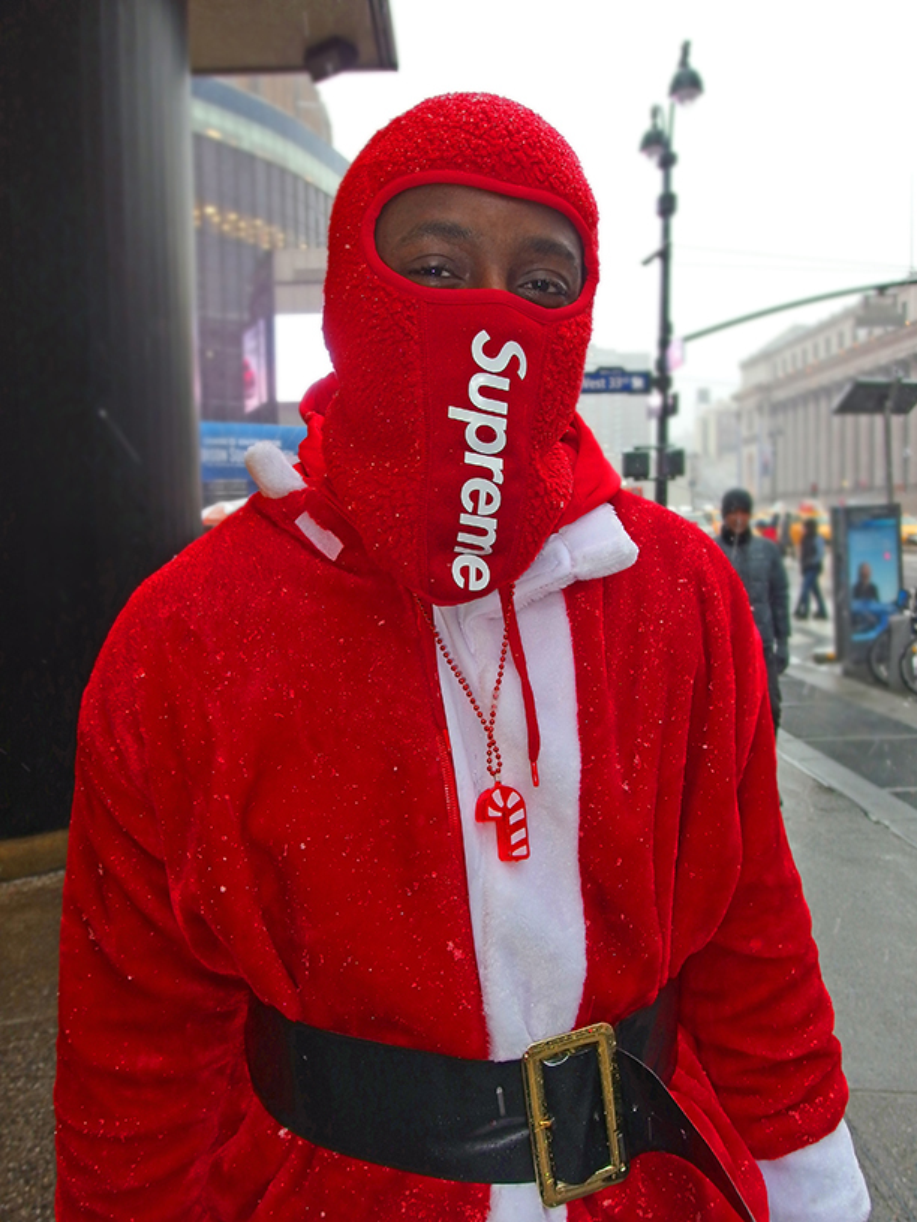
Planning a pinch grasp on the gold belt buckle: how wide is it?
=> 2.2 in.
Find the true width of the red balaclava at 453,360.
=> 6.3 in.
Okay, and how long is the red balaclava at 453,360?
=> 12.7 in.
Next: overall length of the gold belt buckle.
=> 4.1 in.
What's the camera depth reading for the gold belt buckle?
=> 29.3 in.
